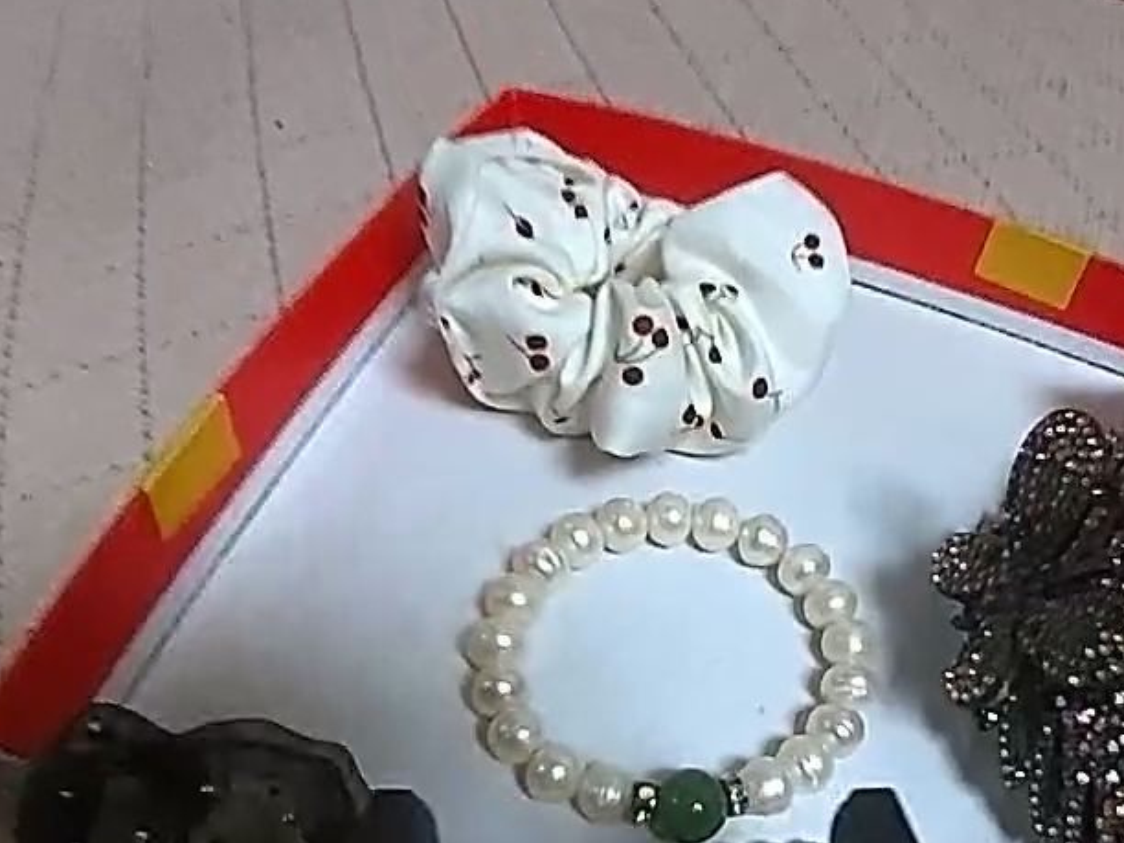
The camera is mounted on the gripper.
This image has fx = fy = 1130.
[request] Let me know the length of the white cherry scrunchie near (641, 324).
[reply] 75 mm
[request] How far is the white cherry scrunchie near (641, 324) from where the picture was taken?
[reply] 196 mm
